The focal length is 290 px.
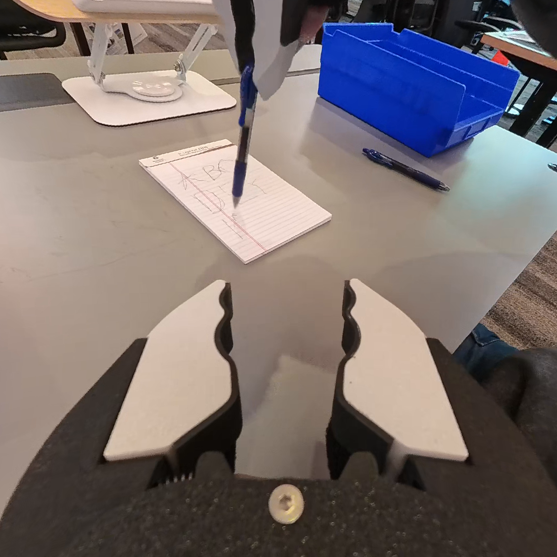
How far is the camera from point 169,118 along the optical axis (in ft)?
1.506

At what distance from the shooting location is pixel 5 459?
0.161 metres

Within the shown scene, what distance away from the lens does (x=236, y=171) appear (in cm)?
28.4

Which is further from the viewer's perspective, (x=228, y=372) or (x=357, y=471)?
(x=228, y=372)

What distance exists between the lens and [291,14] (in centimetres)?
17.1

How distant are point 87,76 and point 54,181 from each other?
0.302 meters

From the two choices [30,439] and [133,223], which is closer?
[30,439]

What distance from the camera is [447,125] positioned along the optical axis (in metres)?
0.438

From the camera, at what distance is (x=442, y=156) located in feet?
1.624

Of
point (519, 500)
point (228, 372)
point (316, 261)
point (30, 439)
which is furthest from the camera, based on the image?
point (316, 261)

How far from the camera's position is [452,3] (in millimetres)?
1743

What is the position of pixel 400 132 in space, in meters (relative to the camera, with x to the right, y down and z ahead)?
(0.208, -0.242, 0.501)

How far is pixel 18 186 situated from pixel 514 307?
1646 mm

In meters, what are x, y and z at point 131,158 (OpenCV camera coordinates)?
(-0.178, -0.144, 0.378)

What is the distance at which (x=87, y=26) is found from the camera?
2056mm

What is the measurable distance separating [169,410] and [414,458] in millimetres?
56

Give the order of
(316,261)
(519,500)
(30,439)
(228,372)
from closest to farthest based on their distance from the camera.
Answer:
(519,500) < (228,372) < (30,439) < (316,261)

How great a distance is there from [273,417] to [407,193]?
0.354 metres

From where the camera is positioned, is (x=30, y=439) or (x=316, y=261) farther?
(x=316, y=261)

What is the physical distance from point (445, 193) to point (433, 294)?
8.28 inches

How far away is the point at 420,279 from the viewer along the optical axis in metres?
0.294

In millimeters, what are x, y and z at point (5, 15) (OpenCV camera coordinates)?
(-1106, -1061, 1340)

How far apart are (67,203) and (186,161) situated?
140 mm
